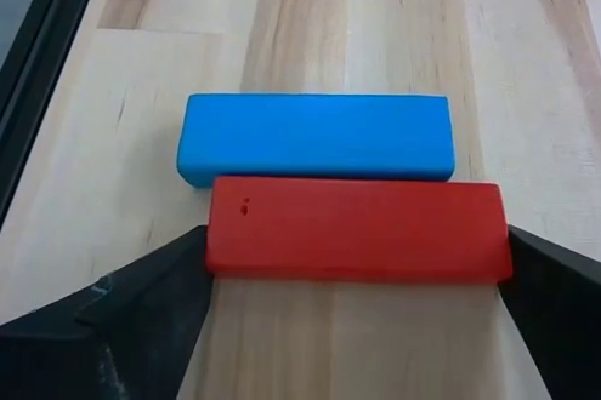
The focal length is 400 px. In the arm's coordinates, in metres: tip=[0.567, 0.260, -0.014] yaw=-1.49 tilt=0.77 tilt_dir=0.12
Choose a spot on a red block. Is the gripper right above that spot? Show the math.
Red block: at (356, 230)
Going straight down, the gripper lands at: (364, 245)
Offset right in the image ≈ -0.003 m
Offset up in the image ≈ -0.002 m
Image right, in the arm's axes = (cos(yaw), sin(yaw)) = (cos(-1.49), sin(-1.49)) = (0.081, -0.997)
Image up, in the arm's axes = (-sin(yaw), cos(yaw)) = (0.997, 0.081)
Move = offset right × image right + offset up × image up = -0.003 × (0.081, -0.997) + (-0.002) × (0.997, 0.081) = (-0.002, 0.003) m
Goal = tip + move = (0.567, 0.260) + (-0.002, 0.003) = (0.565, 0.263) m
Length of the move = √((-0.002)² + 0.003²) = 0.004 m
Lined up (within 0.02 m)? 0.004 < 0.02, so yes
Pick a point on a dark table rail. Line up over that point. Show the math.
Dark table rail: at (11, 97)
Going straight down, the gripper lands at: (364, 245)
Offset right in the image ≈ -0.101 m
Offset up in the image ≈ 0.039 m
Image right, in the arm's axes = (cos(yaw), sin(yaw)) = (cos(-1.49), sin(-1.49)) = (0.081, -0.997)
Image up, in the arm's axes = (-sin(yaw), cos(yaw)) = (0.997, 0.081)
Move = offset right × image right + offset up × image up = -0.101 × (0.081, -0.997) + 0.039 × (0.997, 0.081) = (0.031, 0.104) m
Goal = tip + move = (0.567, 0.260) + (0.031, 0.104) = (0.598, 0.364) m
Length of the move = √(0.031² + 0.104²) = 0.109 m
Lined up before moving (within 0.02 m)? 0.109 ≥ 0.02, so no
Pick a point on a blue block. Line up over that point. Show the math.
Blue block: at (315, 140)
Going straight down, the gripper lands at: (364, 245)
Offset right in the image ≈ -0.012 m
Offset up in the image ≈ 0.020 m
Image right, in the arm's axes = (cos(yaw), sin(yaw)) = (cos(-1.49), sin(-1.49)) = (0.081, -0.997)
Image up, in the arm's axes = (-sin(yaw), cos(yaw)) = (0.997, 0.081)
Move = offset right × image right + offset up × image up = -0.012 × (0.081, -0.997) + 0.020 × (0.997, 0.081) = (0.019, 0.014) m
Goal = tip + move = (0.567, 0.260) + (0.019, 0.014) = (0.586, 0.274) m
Length of the move = √(0.019² + 0.014²) = 0.024 m
Lined up before moving (within 0.02 m)? 0.024 ≥ 0.02, so no
